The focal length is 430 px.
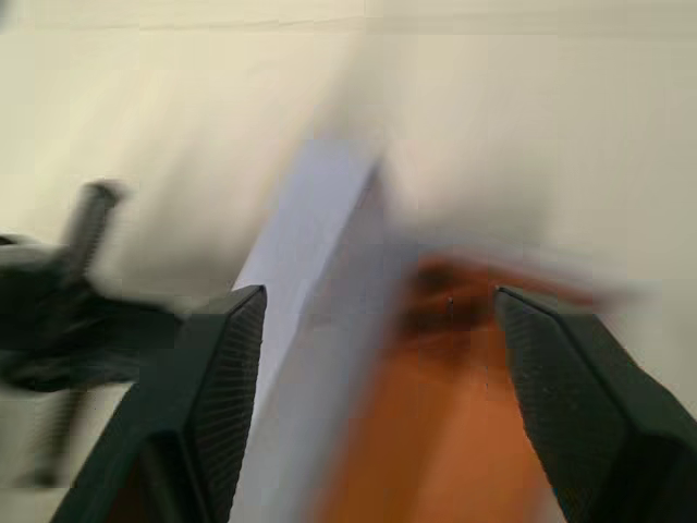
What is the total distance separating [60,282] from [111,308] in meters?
0.022

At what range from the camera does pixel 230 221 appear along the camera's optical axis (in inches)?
10.84

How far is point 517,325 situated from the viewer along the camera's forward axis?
0.298 ft

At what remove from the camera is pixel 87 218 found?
170 millimetres

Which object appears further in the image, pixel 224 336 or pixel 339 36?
pixel 339 36

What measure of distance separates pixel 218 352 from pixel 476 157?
0.620 ft

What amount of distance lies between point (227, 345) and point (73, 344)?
12.4 cm

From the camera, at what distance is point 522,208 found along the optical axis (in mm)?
201

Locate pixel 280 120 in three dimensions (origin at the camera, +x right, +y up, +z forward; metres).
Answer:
(-0.043, 0.096, 0.292)

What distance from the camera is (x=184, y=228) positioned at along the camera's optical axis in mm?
292

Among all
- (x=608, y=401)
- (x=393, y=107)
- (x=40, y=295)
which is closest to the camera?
(x=608, y=401)

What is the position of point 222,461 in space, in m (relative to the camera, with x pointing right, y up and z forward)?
(-0.019, -0.031, 0.066)

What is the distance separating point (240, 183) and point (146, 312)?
137mm

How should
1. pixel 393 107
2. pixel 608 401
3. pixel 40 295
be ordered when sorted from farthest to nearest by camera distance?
pixel 393 107 → pixel 40 295 → pixel 608 401

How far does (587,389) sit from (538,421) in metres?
0.019

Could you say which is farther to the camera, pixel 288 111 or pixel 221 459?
pixel 288 111

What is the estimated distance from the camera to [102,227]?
0.571ft

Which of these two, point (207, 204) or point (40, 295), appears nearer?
point (40, 295)

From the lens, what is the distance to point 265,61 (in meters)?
0.323

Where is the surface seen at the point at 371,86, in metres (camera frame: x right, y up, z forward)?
(0.018, 0.109, 0.269)

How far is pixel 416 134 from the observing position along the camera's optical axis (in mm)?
240

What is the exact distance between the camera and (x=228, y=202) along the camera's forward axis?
284 mm

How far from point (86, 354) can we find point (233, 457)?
0.120 m
